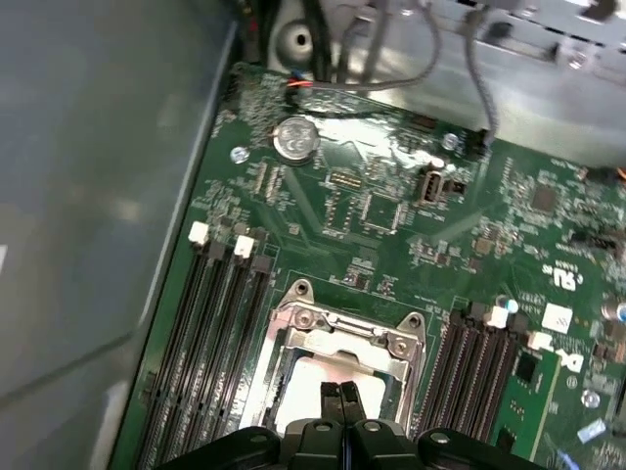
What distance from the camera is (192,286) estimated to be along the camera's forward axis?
0.178 metres

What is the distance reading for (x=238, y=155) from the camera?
7.19 inches

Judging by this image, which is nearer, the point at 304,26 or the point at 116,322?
the point at 116,322

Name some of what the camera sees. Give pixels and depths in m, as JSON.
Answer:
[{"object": "coin cell battery", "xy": [296, 138], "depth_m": 0.179}]

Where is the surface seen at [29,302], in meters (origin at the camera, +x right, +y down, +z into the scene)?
(-0.071, 0.015, 0.096)

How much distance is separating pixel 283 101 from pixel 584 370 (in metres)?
0.194

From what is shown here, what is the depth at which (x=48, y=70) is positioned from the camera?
0.267ft

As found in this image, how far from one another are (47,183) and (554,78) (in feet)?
0.756

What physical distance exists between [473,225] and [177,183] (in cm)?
13.9

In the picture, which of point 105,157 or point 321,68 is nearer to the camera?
point 105,157

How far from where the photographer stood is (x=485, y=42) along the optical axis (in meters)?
0.201

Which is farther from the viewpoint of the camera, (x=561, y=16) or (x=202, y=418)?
(x=202, y=418)

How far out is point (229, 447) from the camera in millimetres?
92

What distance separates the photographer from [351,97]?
185 millimetres

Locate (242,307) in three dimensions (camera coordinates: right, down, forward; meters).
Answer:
(-0.032, 0.031, 0.179)

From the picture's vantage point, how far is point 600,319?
0.185m

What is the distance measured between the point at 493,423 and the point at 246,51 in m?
0.206

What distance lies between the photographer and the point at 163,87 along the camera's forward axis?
133mm
